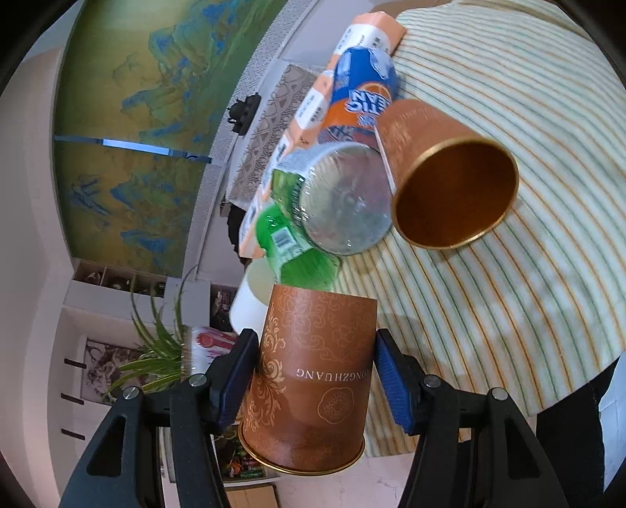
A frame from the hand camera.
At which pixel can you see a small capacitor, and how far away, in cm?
no small capacitor in view
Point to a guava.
can't see any guava
How far into the scene is the spot at [345, 278], counting from the camera, in cm?
roughly 23.0 cm
Locate a brown cup and estimate the distance from the camera (cm).
[310, 381], 9.1 cm
